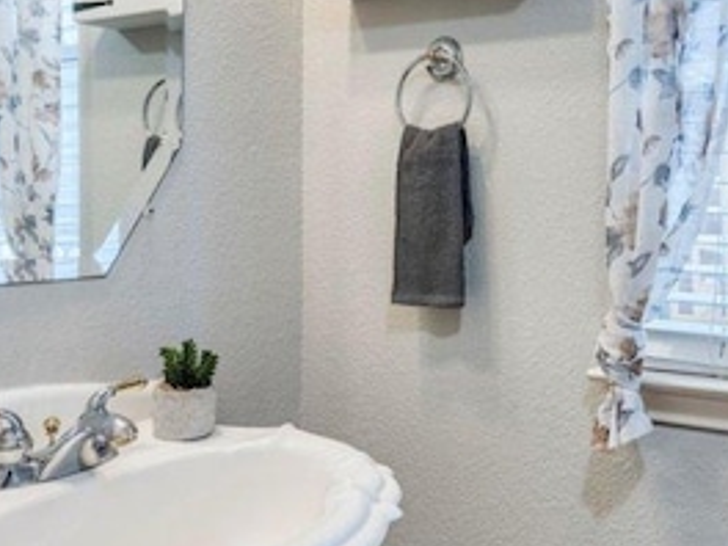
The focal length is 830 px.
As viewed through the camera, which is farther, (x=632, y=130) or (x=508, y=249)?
(x=508, y=249)

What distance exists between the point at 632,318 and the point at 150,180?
836mm

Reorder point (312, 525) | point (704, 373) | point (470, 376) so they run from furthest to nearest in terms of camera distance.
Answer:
point (470, 376) > point (704, 373) > point (312, 525)

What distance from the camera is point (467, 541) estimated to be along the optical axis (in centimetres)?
158

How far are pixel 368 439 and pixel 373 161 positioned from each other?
1.80 ft

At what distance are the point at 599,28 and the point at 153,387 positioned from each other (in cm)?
93

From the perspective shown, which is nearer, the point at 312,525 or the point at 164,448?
the point at 312,525

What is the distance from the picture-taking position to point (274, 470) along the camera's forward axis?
1.30 m

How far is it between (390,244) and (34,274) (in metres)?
0.61

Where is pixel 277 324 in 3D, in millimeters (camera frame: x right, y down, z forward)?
(-160, 93, 1716)

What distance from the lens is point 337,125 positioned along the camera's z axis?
167 cm

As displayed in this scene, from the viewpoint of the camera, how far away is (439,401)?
1591mm

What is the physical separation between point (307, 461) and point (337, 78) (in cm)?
77

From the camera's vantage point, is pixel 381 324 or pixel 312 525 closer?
pixel 312 525

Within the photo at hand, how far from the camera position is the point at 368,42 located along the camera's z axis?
161 centimetres

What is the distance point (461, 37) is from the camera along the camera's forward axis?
148 centimetres

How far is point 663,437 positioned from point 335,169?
81cm

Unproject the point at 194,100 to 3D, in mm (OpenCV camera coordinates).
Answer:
(-296, -316, 1528)

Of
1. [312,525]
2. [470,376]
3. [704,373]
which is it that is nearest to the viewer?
[312,525]

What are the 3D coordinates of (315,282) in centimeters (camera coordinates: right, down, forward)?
(-9, 1, 174)

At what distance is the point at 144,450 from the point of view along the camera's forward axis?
1.32m

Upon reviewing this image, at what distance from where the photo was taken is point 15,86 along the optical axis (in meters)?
1.29

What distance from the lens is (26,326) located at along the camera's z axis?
134 centimetres
